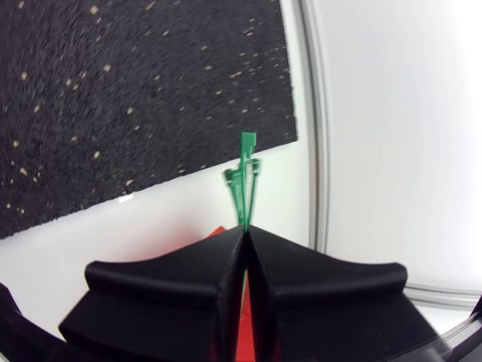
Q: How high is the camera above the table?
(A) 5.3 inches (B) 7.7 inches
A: B
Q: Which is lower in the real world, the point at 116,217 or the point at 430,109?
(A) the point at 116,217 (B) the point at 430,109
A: A
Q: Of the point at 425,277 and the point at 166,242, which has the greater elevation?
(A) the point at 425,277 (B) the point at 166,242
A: A
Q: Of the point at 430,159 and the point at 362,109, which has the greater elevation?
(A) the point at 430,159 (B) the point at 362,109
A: A
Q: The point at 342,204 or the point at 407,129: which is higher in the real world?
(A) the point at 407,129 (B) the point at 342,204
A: A
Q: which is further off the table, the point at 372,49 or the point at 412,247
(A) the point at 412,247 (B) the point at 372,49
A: A
